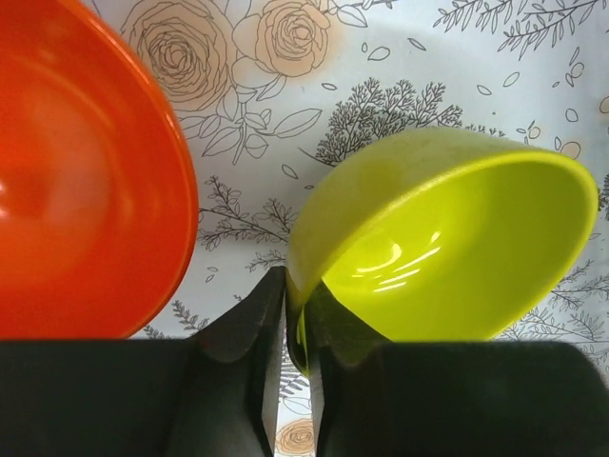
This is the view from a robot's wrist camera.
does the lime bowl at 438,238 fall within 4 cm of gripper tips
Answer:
no
